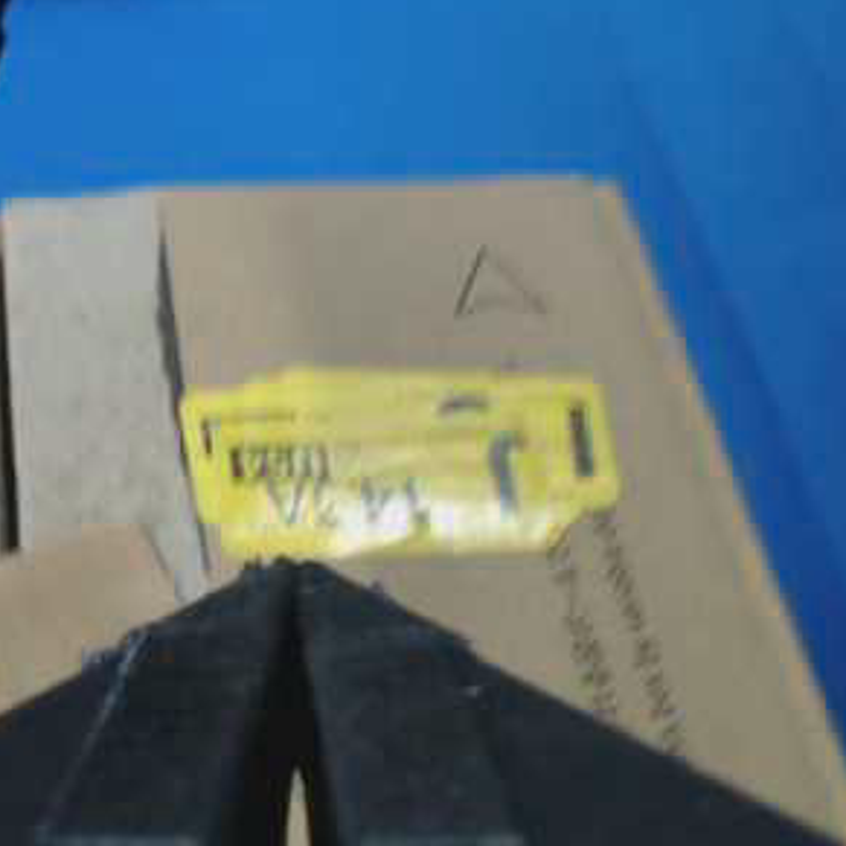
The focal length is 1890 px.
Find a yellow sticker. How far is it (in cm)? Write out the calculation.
Pixel: (318, 463)
Edges: (191, 467), (613, 455)
Apparent span = √((613 − 191)² + (467 − 455)²) = 422 px
Real span ≈ 6.0 cm
Depth = focal length × real span / apparent span = 1890 × 6.0 / 422 = 26.9 cm
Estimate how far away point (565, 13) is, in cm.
50.9
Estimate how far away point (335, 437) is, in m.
0.27
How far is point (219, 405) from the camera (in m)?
0.27
